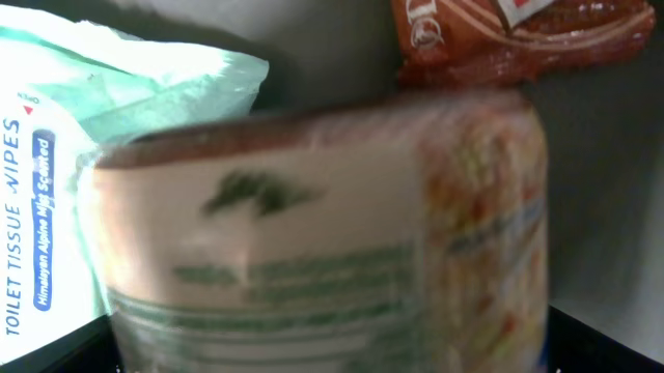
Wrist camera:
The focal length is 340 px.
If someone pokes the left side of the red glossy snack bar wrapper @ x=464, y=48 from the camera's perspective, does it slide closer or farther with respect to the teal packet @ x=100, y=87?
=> Farther
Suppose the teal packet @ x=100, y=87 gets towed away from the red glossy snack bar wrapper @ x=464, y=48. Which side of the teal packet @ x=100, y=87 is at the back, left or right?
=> Right
